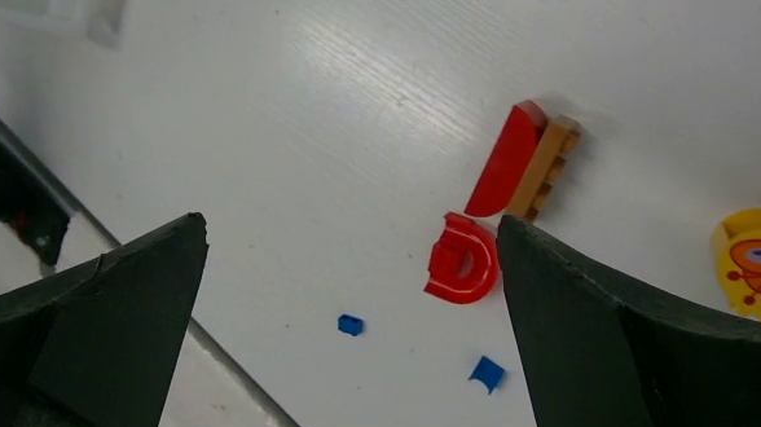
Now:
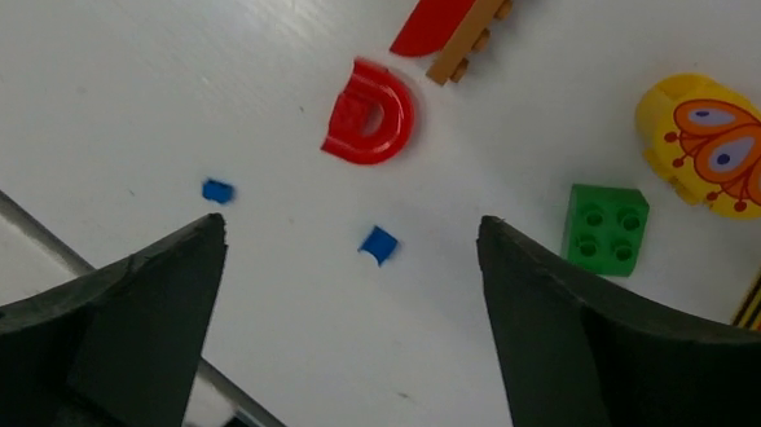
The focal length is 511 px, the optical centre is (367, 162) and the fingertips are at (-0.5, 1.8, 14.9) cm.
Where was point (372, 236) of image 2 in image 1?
[480, 366]
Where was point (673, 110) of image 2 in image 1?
[729, 250]
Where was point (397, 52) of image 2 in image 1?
[471, 213]
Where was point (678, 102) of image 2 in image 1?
[733, 243]
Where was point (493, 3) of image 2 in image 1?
[540, 169]
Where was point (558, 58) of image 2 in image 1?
[620, 202]
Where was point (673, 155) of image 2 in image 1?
[742, 293]
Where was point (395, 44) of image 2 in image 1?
[468, 207]
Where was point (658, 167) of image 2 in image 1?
[732, 304]
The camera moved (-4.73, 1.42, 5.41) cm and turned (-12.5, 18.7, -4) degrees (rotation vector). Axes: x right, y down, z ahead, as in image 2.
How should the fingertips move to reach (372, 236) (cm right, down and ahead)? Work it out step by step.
Same point in image 1: (480, 366)
Lens distortion: small
Without the rotation = (480, 366) rotated by (12.5, -18.7, 4) degrees = (299, 244)
Shift in x = 299 - 372 = -73 px
Pixels from centre = 299 - 367 = -68 px
Depth = (focal length * move right - pixels from centre * move ahead) / shift = (511 * (-4.73) - (-68) * 5.41) / (-73) = (-2417.03 - (-367.88)) / (-73) = -2049.15 / (-73) = 28.1 cm
Right of the camera = (x - centre x) * depth / focal length = (372 - 367) * 28.1 / 511 = 0.3 cm
Down from the camera = (y - centre y) * depth / focal length = (236 - 162) * 28.1 / 511 = 4.1 cm
From the fingertips = (right, down, depth) - fingertips = (0.3, 4.1, 28.1) - (-0.5, 1.8, 14.9) = (0.8, 2.3, 13.2) cm
Would the fingertips close on that exact spot? no
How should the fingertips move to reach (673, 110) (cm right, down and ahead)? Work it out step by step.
Same point in image 1: (729, 250)
Lens distortion: small
Without the rotation = (729, 250) rotated by (12.5, -18.7, 4) degrees = (514, 148)
Shift in x = 514 - 673 = -159 px
Pixels from centre = 514 - 367 = 147 px
Depth = (focal length * move right - pixels from centre * move ahead) / shift = (511 * (-4.73) - 147 * 5.41) / (-159) = (-2417.03 - 795.27) / (-159) = -3212.3 / (-159) = 20.2 cm
Right of the camera = (x - centre x) * depth / focal length = (673 - 367) * 20.2 / 511 = 12.1 cm
Down from the camera = (y - centre y) * depth / focal length = (110 - 162) * 20.2 / 511 = -2.1 cm
From the fingertips = (right, down, depth) - fingertips = (12.1, -2.1, 20.2) - (-0.5, 1.8, 14.9) = (12.6, -3.9, 5.3) cm
Would the fingertips close on that exact spot? no
